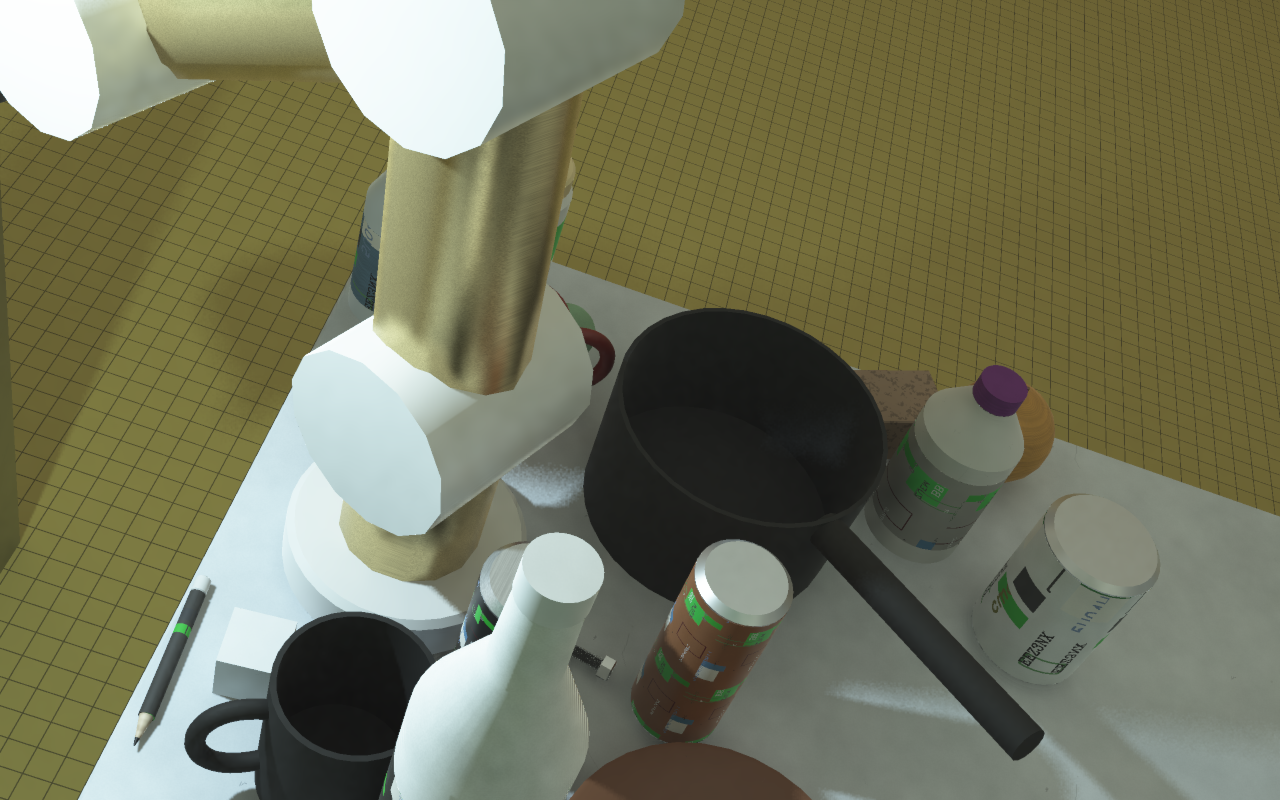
- does the pen at pixel column 172, row 655 exceed 70 inches in distance from the camera
True or false?
- False
- How far is the bottle at pixel column 949, row 467 from where the picture was taken? I need it in inches.
- 36.3 inches
- Is point column 607, row 178 farther from the camera than the mug at pixel column 330, row 704? True or false?
- True
- How far away does the block at pixel column 249, row 653 sit from the point where this was shot? I need it in inches.
- 30.7 inches
- Give the 3D distance separating the pen at pixel column 172, row 655 and point column 1004, row 607. I need it in inches.
- 19.2 inches
- Which object lies further away from the lens, point column 271, row 252 or point column 18, row 700?
- Point column 271, row 252
- Find which of point column 516, row 151 and point column 514, row 488 lies farther from the camera.
- Point column 514, row 488
- Report the depth value at point column 631, row 376. I need it in inches.
- 37.3 inches
